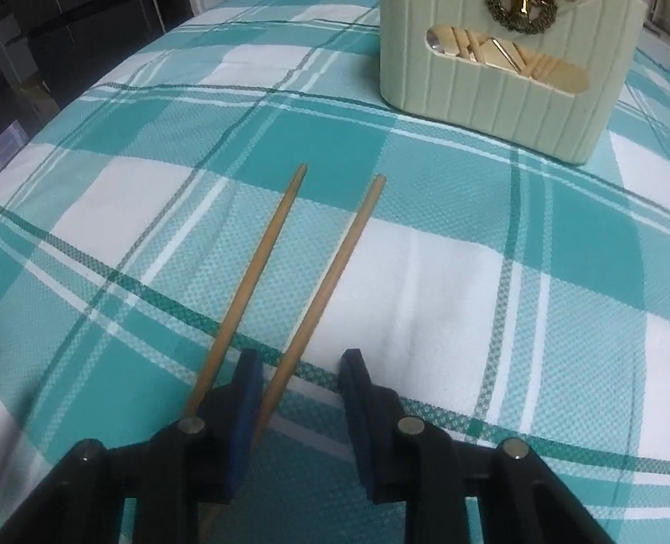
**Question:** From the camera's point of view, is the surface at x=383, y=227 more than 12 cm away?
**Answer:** Yep

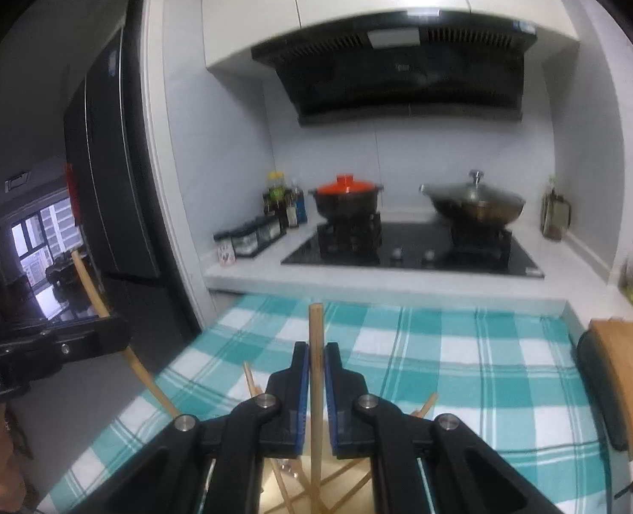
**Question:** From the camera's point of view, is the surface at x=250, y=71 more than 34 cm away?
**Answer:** Yep

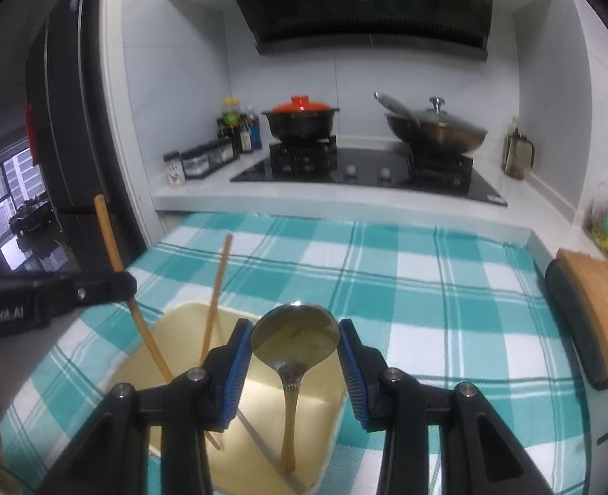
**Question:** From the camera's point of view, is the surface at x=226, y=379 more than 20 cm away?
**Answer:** Nope

